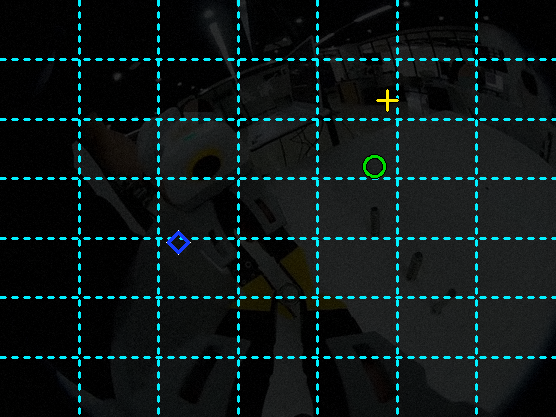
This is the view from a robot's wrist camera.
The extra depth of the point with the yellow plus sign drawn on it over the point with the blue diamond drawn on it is 3279 mm.
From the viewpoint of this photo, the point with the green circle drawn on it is 448 mm away.
